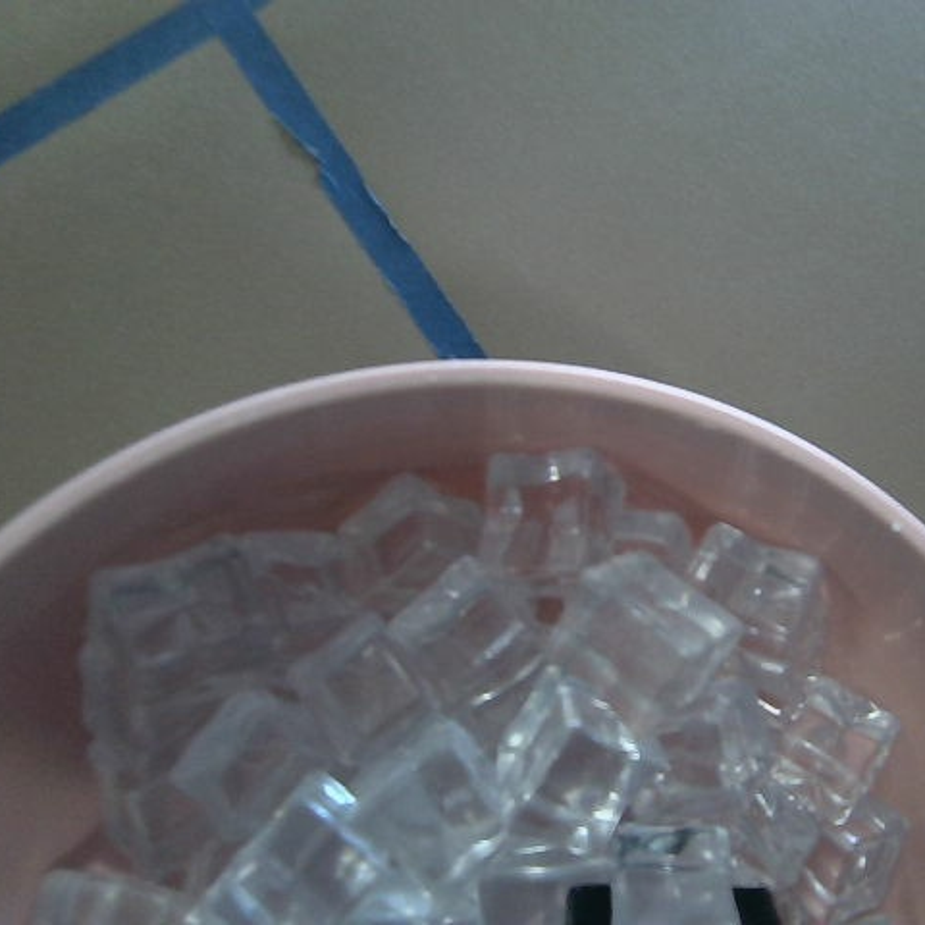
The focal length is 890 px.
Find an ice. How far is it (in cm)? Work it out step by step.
Position in the image: (615, 646)
Opposite edges: (571, 591), (702, 687)
Span in the image = √((702 − 571)² + (687 − 591)²) = 162 px
True span ≈ 2.8 cm
Depth = focal length × true span ÷ span in the image = 890 × 2.8 ÷ 162 = 15.4 cm
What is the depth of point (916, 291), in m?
0.239
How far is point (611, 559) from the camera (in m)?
0.163
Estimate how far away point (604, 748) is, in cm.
15.0
